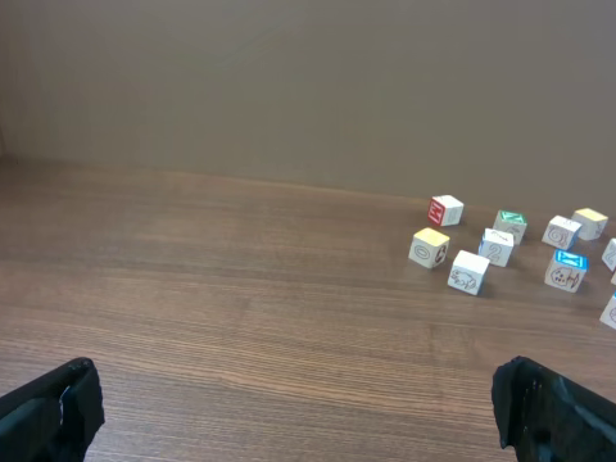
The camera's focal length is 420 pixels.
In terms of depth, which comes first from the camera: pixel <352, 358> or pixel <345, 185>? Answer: Pixel <352, 358> is the nearer one.
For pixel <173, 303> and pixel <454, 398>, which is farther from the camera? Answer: Pixel <173, 303> is further away.
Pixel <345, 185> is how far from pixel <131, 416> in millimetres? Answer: That's roughly 436 millimeters.
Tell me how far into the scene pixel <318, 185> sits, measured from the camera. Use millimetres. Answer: Approximately 629 millimeters.
